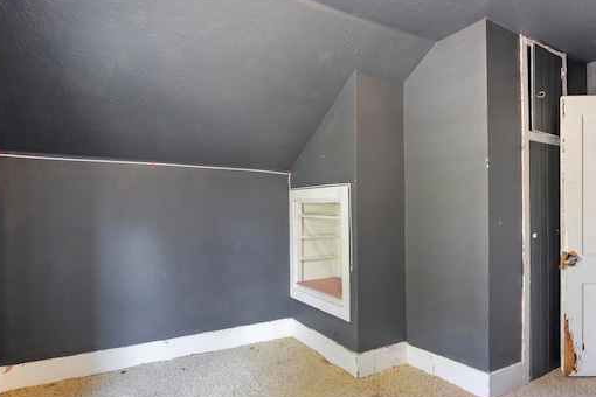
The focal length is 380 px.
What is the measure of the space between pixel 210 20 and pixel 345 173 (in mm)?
1263

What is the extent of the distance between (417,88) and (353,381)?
6.81ft

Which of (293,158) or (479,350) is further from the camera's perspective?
(293,158)

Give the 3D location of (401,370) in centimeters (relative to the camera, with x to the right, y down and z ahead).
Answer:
(73, 121, 259)

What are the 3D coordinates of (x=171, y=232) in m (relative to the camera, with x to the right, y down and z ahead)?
(-0.96, 0.27, 2.96)

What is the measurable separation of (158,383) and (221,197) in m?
1.40

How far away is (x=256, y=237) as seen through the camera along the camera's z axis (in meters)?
3.28

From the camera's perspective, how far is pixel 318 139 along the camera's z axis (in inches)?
118

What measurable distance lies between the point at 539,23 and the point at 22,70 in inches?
117

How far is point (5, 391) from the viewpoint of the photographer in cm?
247

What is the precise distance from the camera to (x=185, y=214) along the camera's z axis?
3.02m

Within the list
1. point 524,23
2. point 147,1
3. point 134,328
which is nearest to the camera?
point 147,1

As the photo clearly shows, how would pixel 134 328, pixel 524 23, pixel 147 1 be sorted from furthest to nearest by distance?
pixel 134 328
pixel 524 23
pixel 147 1

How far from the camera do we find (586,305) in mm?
2408

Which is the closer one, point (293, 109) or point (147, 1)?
point (147, 1)

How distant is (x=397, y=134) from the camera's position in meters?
2.73

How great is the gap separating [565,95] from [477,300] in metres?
1.71

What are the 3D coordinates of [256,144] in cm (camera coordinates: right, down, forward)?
(-32, -43, 301)

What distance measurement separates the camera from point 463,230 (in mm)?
2340

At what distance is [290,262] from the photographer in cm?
341

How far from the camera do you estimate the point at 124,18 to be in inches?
77.2

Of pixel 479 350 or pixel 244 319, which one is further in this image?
pixel 244 319

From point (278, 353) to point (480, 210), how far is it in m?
1.86
